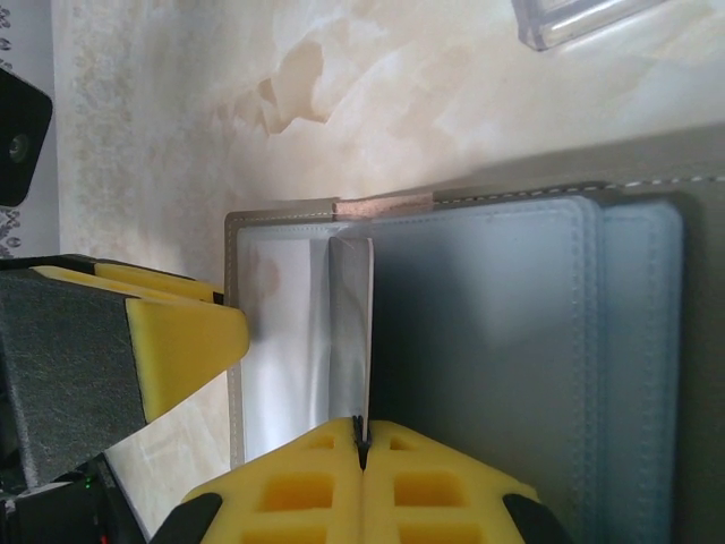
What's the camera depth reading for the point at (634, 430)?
Roughly 0.068 meters
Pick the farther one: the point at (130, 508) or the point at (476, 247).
The point at (130, 508)
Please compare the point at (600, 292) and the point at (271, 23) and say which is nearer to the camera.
The point at (600, 292)
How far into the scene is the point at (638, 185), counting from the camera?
Roughly 0.074 meters
